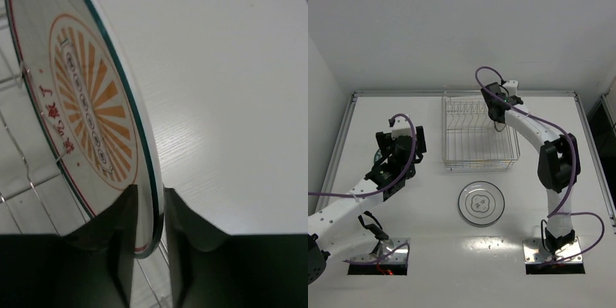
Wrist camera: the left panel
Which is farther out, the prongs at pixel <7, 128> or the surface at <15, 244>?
prongs at pixel <7, 128>
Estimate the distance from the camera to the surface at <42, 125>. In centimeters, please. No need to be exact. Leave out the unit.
27
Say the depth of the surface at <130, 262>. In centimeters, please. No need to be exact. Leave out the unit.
10
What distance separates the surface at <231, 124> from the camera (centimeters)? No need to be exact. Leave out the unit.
34
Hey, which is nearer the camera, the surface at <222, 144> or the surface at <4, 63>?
surface at <4, 63>
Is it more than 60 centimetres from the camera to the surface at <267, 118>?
no
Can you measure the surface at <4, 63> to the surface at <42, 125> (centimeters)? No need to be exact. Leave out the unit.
8
